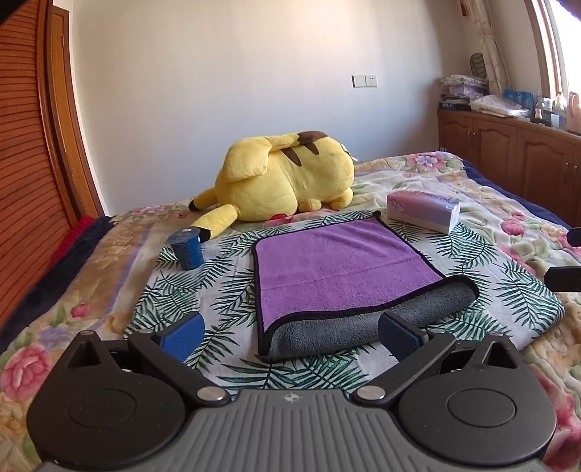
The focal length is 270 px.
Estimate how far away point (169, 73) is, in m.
1.26
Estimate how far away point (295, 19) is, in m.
1.21
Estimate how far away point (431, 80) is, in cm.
146.8
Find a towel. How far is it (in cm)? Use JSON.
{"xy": [338, 268], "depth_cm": 43.4}
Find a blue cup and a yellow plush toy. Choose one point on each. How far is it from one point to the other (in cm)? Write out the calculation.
Blue cup: at (186, 248), depth ~ 47.6 cm
Yellow plush toy: at (287, 177), depth ~ 68.5 cm
Difference in the image plane ~ 26.0 cm
Depth difference = 68.5 - 47.6 = 20.9 cm
Total distance = sqrt(difference in the image plane**2 + depth difference**2) = sqrt(26.0**2 + 20.9**2) = 33.4 cm
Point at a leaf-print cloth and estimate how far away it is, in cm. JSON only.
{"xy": [174, 286], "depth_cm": 45.5}
